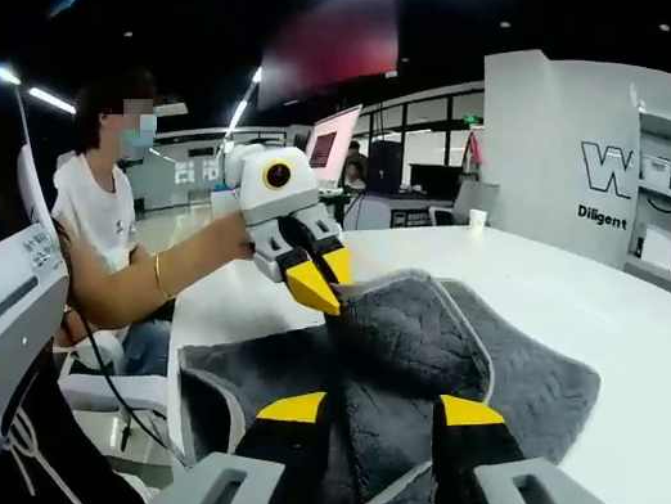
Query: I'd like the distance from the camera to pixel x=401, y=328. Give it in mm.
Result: approximately 169 mm
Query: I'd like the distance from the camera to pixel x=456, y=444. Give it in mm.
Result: approximately 61 mm
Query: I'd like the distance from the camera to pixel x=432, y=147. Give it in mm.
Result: approximately 3969 mm
